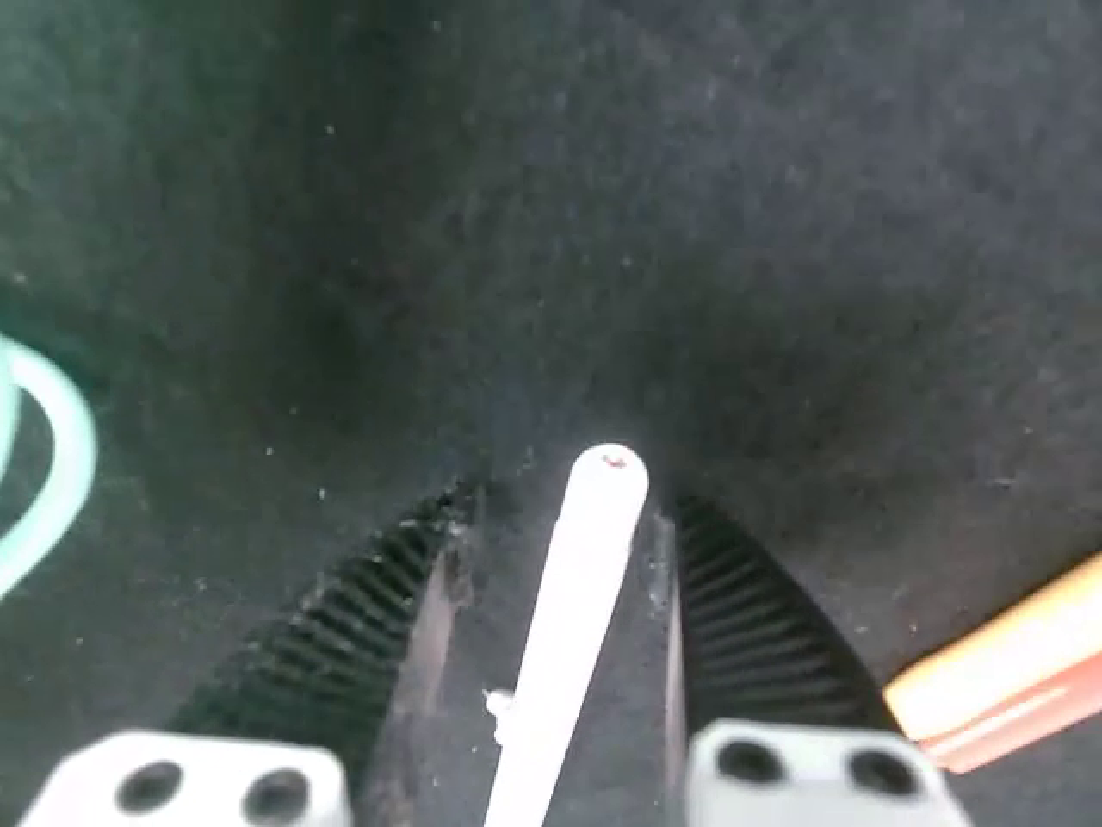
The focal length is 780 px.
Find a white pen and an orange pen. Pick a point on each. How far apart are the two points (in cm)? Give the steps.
White pen: at (577, 595), depth ≈ 13.9 cm
Orange pen: at (1008, 672), depth ≈ 12.9 cm
Offset in the image plane ≈ 7.1 cm
Depth offset = 13.9 − 12.9 = 1.0 cm
Distance = √(offset in the image plane² + depth offset²) = √(7.1² + 1.0²) = 7.2 cm
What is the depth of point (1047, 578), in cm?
12.5
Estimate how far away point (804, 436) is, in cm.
11.3
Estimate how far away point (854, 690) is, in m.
0.09
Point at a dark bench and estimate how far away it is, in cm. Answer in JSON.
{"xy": [691, 207], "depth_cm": 9.6}
